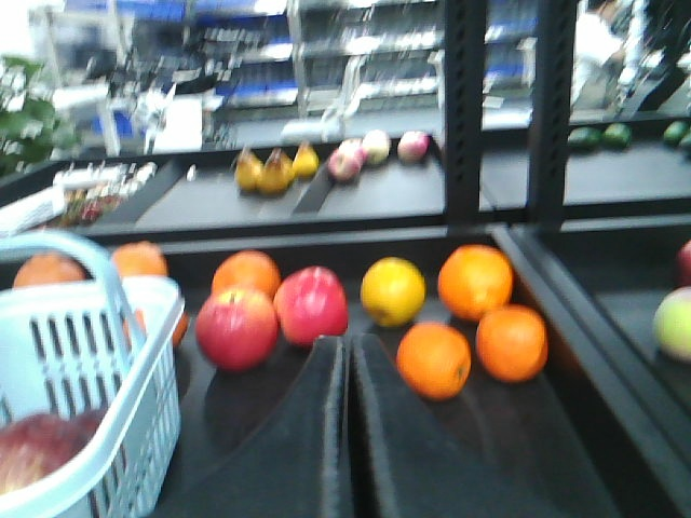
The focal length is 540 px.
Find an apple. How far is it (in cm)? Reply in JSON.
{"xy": [310, 302], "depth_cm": 62.3}
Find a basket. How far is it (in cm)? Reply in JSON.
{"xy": [70, 360], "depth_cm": 51.7}
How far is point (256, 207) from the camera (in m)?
1.264
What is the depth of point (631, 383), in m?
0.459
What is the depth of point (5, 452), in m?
0.314
